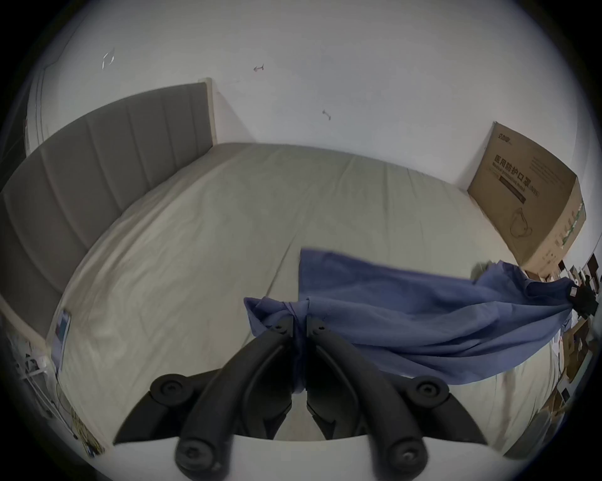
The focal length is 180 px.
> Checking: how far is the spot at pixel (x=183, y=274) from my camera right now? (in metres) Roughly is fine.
0.26
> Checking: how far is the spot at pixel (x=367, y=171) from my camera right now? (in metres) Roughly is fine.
0.62
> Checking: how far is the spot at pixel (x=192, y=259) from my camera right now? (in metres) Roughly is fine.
0.28
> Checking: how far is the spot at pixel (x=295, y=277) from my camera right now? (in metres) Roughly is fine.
0.28
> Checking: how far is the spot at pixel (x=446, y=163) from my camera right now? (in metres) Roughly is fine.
0.69
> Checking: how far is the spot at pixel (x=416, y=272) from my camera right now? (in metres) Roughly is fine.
0.29
